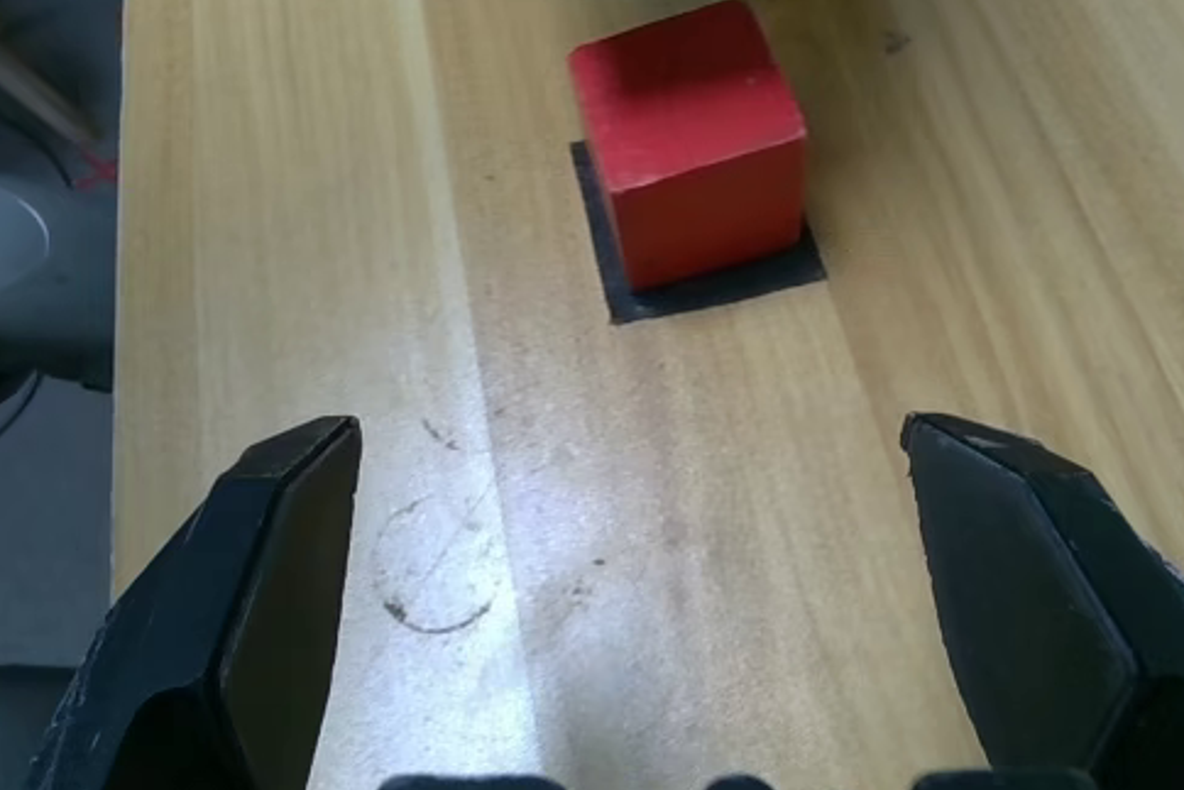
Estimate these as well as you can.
<question>Can you estimate how wide the red block actually is? Roughly is fine.</question>
<answer>40 mm</answer>
<question>From this vantage point, how far off is the red block? Roughly is fine.</question>
<answer>188 mm</answer>
